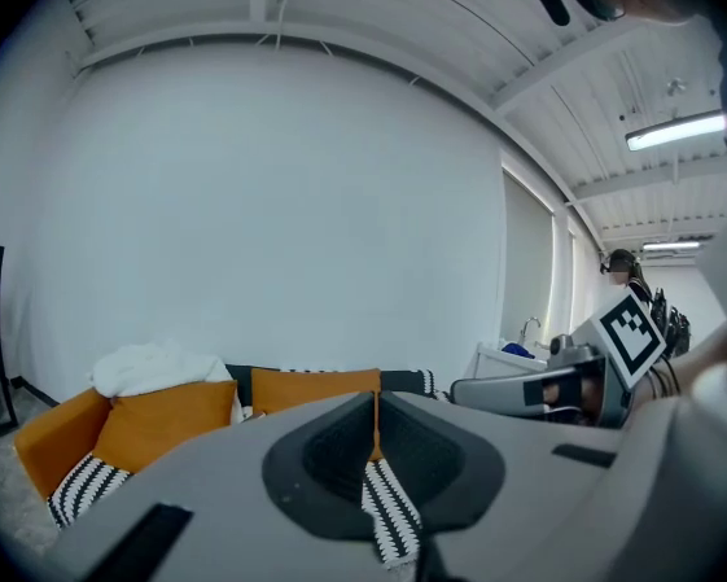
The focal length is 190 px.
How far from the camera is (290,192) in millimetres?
849

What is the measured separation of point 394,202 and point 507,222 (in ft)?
4.235

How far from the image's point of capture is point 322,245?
35.20 inches

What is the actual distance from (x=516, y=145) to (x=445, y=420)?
2.610 m

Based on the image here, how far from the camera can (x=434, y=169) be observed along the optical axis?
111.6 centimetres

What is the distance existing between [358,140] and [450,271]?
0.935 metres

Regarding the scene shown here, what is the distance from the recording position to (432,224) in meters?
1.094

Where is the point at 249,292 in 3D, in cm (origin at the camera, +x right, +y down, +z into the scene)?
(-49.6, 0.3, 78.7)

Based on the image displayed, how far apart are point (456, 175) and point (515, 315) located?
4.458ft

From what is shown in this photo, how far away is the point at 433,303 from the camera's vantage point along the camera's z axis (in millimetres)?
1085

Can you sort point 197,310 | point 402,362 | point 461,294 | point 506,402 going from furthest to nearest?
point 461,294, point 402,362, point 197,310, point 506,402

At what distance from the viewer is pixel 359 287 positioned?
3.107 ft

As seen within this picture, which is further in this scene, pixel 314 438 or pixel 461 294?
pixel 461 294

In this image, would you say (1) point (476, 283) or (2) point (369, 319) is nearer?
(2) point (369, 319)

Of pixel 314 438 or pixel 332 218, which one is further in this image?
pixel 332 218

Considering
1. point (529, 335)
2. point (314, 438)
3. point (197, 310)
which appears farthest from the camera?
point (529, 335)

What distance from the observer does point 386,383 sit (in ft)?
2.894

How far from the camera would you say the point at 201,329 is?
0.709 meters

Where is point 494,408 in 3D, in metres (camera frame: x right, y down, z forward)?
(0.105, 0.094, 0.123)

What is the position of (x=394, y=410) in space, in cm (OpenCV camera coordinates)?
(1.6, 6.1, 9.0)

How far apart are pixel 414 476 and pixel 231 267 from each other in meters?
0.937

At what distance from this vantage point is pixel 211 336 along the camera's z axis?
2.376 feet

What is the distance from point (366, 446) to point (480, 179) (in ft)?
5.744
